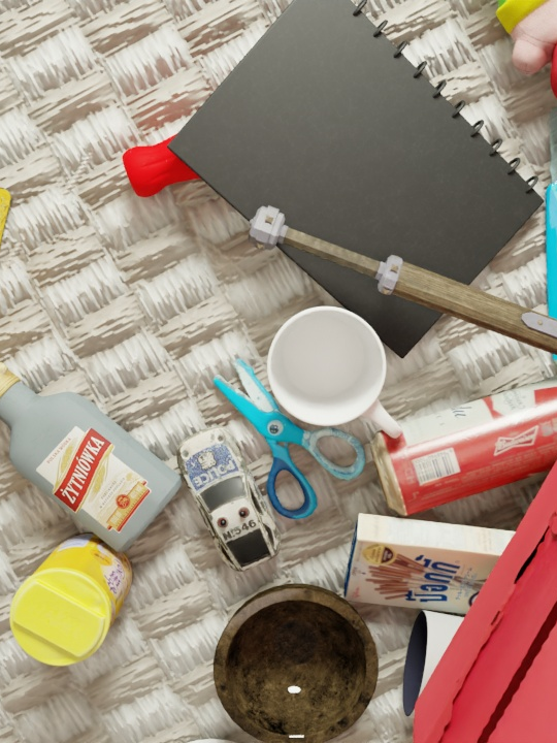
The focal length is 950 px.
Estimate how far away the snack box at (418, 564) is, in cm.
71.4
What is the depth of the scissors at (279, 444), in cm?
72.6
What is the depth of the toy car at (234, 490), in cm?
71.5
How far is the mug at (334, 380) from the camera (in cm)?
68.5
